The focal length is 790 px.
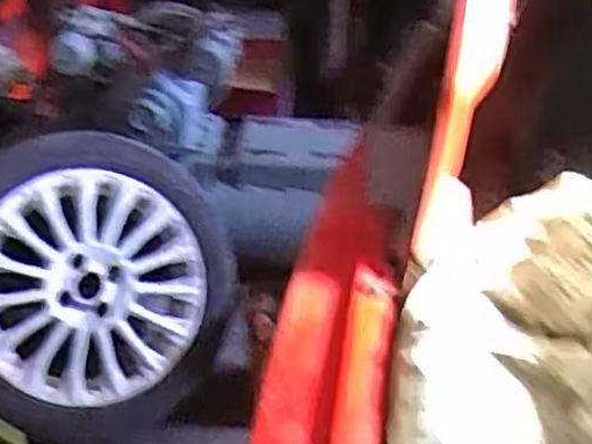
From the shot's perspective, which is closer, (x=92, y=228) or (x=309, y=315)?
(x=309, y=315)

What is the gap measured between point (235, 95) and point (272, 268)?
1.003 m

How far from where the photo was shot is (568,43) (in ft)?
2.869

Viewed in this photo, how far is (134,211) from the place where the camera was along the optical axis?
1.538 metres

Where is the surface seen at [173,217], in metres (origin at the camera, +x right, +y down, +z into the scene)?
(-0.243, -0.009, 1.558)

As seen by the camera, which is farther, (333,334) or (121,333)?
(121,333)

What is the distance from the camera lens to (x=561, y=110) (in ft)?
2.976

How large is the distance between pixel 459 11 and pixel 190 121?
1203mm

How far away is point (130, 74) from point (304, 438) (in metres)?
1.245

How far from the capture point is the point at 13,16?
7.792ft

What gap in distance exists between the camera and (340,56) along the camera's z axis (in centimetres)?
280.2

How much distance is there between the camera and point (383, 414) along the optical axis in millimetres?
553

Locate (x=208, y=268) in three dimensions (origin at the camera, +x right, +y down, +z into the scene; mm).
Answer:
(-176, 93, 1579)

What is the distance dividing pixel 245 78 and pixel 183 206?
0.976 metres

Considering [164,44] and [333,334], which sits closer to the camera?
[333,334]

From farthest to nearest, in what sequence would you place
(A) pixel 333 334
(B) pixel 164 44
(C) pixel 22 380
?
(B) pixel 164 44
(C) pixel 22 380
(A) pixel 333 334

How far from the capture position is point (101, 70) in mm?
1644

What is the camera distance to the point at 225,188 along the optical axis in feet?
5.744

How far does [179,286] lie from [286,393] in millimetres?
996

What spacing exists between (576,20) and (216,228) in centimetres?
88.2

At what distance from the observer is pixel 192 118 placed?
5.654ft

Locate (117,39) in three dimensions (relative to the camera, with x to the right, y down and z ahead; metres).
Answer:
(-0.374, -0.383, 1.638)

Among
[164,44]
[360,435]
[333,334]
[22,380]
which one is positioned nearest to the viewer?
[360,435]
